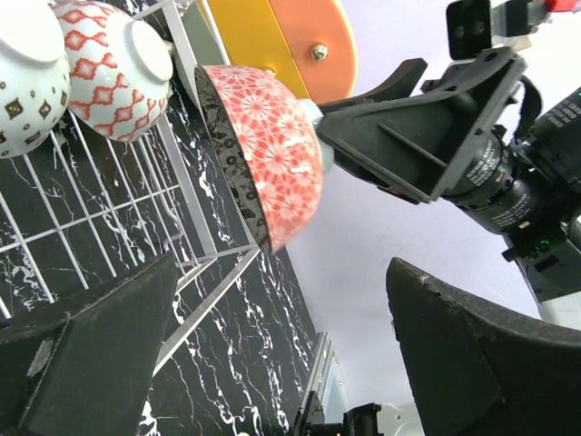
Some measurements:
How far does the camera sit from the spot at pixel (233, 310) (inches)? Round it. Depth: 20 inches.
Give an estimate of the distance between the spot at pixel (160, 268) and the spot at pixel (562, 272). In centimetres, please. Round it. Roughly 31 centimetres.
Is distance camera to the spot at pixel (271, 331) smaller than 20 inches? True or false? False.
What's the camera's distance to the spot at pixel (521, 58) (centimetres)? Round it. Roughly 20 centimetres.
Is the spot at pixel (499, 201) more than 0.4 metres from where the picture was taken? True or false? False.
